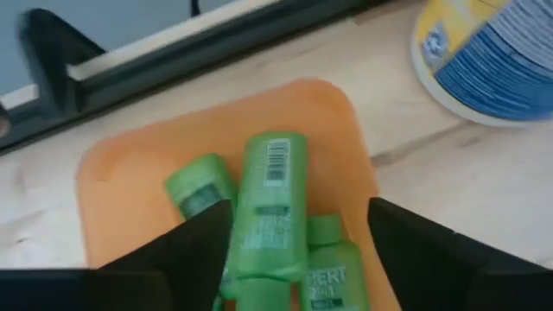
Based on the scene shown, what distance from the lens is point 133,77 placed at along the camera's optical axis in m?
0.188

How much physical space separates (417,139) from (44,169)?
262mm

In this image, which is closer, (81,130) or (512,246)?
(512,246)

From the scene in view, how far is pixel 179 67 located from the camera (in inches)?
7.42

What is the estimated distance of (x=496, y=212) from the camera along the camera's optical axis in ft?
0.550

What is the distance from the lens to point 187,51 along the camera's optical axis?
0.186 meters

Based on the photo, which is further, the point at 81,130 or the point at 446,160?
the point at 81,130

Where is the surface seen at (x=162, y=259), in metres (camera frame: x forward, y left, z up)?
(0.061, 0.025, -0.022)

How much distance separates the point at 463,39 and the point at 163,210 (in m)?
0.181

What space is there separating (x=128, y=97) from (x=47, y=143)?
7.4 centimetres

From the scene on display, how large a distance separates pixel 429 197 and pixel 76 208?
0.779ft

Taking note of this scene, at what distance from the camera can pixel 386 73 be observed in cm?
18.6

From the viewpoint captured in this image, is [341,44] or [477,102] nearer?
[477,102]

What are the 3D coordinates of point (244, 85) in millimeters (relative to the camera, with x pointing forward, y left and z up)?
(196, 24, 51)

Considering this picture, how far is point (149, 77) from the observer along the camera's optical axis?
0.620 feet

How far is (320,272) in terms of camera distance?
0.427 feet

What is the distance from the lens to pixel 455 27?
130 millimetres

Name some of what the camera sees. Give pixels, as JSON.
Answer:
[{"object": "green bottle", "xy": [272, 207]}, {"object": "bin", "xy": [113, 174]}]
